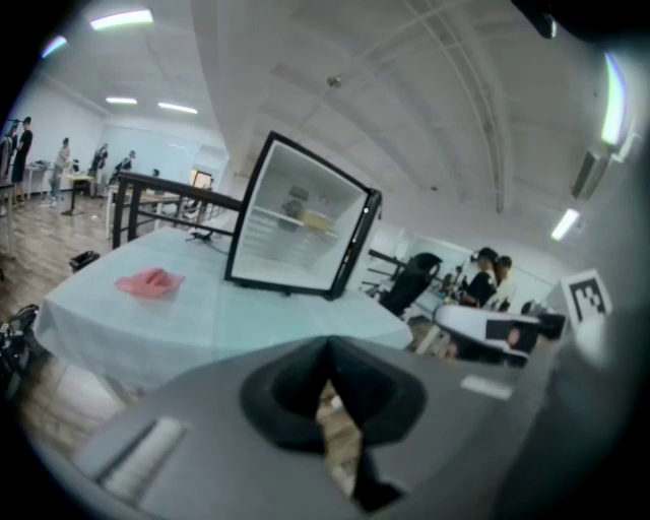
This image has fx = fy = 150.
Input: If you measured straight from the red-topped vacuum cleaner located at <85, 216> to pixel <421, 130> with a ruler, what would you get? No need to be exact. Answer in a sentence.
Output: No red-topped vacuum cleaner in view, so I can't say.
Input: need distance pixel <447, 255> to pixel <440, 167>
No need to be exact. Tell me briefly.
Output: Straight-line distance, pixel <447, 255> to pixel <440, 167>: 8 ft.
